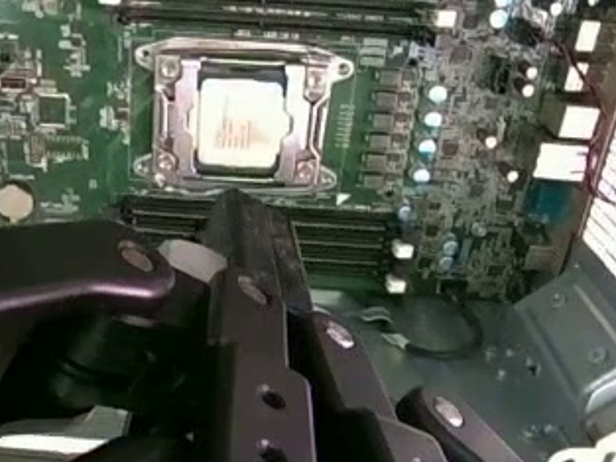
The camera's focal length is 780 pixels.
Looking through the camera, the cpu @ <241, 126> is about 0.384 m away.
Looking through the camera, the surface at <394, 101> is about 0.388 m away.
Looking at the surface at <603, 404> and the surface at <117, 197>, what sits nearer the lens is the surface at <603, 404>.
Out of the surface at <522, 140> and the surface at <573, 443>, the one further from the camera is the surface at <522, 140>.
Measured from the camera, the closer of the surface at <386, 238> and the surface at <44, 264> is the surface at <44, 264>.
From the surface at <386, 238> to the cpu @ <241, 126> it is 0.097 m.
